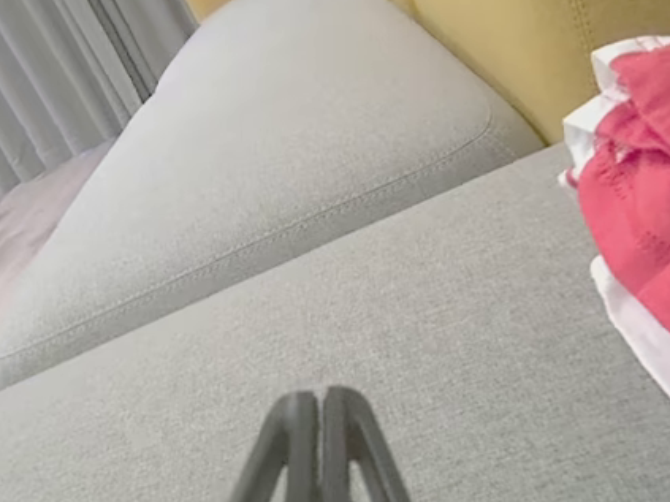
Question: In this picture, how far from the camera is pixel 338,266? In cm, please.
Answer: 42.5 centimetres

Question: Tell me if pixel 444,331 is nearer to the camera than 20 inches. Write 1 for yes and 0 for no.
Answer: 1

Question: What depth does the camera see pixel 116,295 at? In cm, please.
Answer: 68.2 centimetres

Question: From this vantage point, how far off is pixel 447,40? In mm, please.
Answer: 1104 millimetres

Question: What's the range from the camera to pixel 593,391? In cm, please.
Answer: 24.3 centimetres

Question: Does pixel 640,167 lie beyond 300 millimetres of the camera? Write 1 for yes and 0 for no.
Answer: 0

